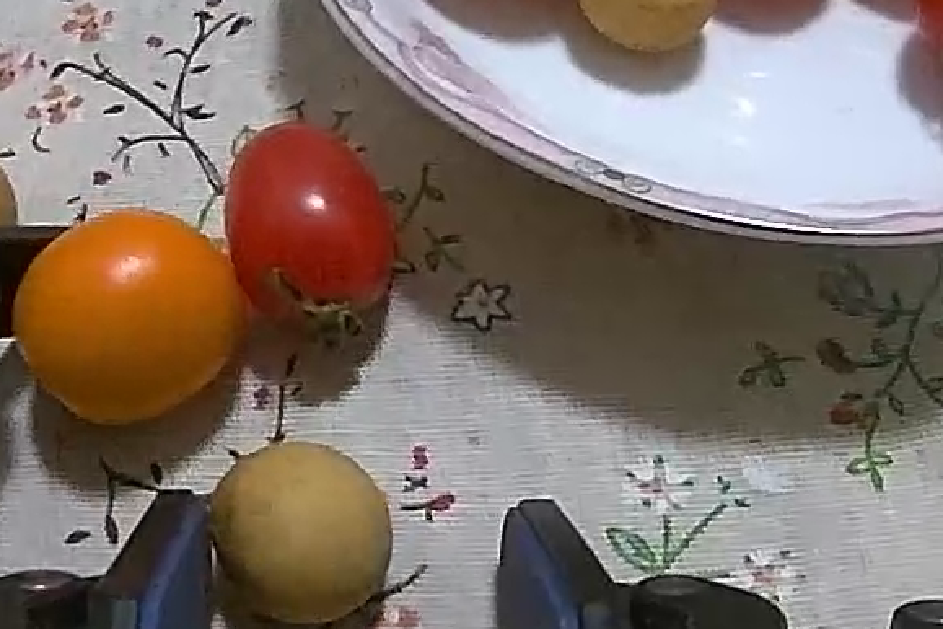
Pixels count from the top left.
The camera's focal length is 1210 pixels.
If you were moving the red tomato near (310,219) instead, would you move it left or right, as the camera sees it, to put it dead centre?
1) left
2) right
2
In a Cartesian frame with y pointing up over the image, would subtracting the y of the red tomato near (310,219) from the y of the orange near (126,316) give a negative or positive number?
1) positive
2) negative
2
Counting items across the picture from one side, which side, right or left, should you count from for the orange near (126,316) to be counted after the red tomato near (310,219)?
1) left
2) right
2
